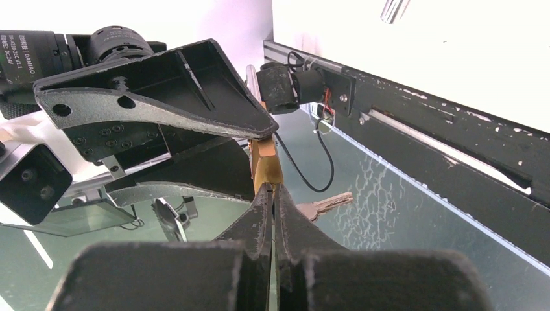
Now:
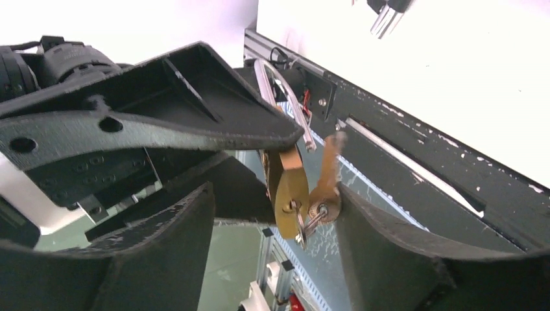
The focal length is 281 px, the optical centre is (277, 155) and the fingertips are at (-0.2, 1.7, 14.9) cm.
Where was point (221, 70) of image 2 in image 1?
[223, 65]
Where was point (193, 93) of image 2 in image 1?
[195, 83]
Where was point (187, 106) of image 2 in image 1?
[191, 93]
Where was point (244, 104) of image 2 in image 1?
[236, 97]
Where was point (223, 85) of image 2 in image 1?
[224, 79]
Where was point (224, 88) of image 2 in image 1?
[224, 81]
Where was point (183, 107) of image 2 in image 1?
[187, 94]
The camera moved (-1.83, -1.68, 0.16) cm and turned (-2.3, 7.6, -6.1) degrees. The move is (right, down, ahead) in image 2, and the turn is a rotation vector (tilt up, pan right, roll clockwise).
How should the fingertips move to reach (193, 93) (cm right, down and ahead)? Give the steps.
Match in image 1: (195, 83)
Lens distortion: small
With the camera's turn undone = (195, 83) rotated by (2.3, -7.6, 6.1) degrees = (161, 56)
Disparity in y = 56 - 93 = -37 px
Pixels from centre = 56 - 155 = -99 px
Depth = (focal length × move down - pixels from centre × move ahead) / disparity = (281 × (-1.68) - (-99) × 0.16) / (-37) = (-472.08 - (-15.84)) / (-37) = -456.24 / (-37) = 12.3 cm
Right of the camera = (x - centre x) × depth / focal length = (193 - 277) × 12.3 / 281 = -3.7 cm
Down from the camera = (y - centre y) × depth / focal length = (93 - 155) × 12.3 / 281 = -2.7 cm
Offset = (right, down, depth) - fingertips = (-3.7, -2.7, 12.3) - (-0.2, 1.7, 14.9) = (-3.5, -4.4, -2.6) cm
Between the fingers? no
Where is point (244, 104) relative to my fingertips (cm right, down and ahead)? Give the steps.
Match in image 1: (236, 97)
Lens distortion: small
With the camera's turn undone = (236, 97) rotated by (2.3, -7.6, 6.1) degrees = (204, 77)
Disparity in x = 204 - 244 = -40 px
Pixels from centre = 204 - 277 = -73 px
Depth = (focal length × move right - pixels from centre × move ahead) / disparity = (281 × (-1.83) - (-73) × 0.16) / (-40) = (-514.23 - (-11.68)) / (-40) = -502.55 / (-40) = 12.6 cm
Right of the camera = (x - centre x) × depth / focal length = (244 - 277) × 12.6 / 281 = -1.5 cm
Down from the camera = (y - centre y) × depth / focal length = (104 - 155) × 12.6 / 281 = -2.3 cm
Offset = (right, down, depth) - fingertips = (-1.5, -2.3, 12.6) - (-0.2, 1.7, 14.9) = (-1.3, -4.0, -2.3) cm
Between the fingers? no
